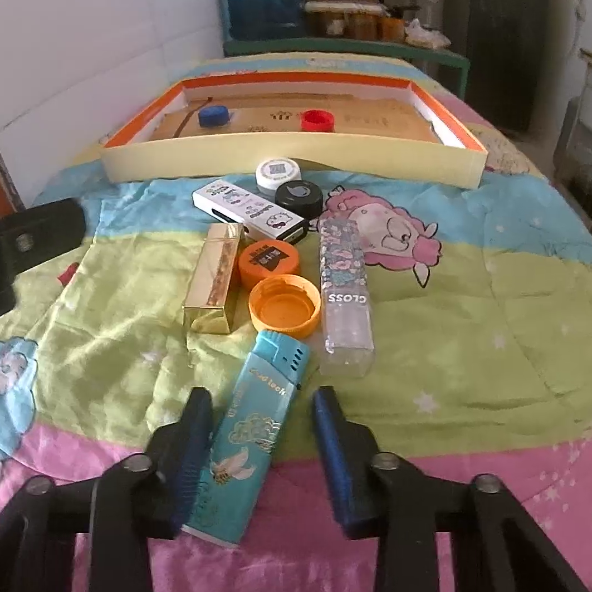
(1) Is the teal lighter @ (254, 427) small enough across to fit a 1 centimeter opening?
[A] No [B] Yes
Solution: [A] No
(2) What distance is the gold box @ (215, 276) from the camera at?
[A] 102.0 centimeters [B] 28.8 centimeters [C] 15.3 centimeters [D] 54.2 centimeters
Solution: [C] 15.3 centimeters
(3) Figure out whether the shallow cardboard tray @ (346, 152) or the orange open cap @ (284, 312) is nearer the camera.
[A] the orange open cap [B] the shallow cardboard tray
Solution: [A] the orange open cap
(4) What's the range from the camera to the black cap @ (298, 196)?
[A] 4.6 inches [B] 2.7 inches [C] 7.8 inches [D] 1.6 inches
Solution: [C] 7.8 inches
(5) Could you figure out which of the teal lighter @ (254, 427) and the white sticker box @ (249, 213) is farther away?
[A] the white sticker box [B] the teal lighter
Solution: [A] the white sticker box
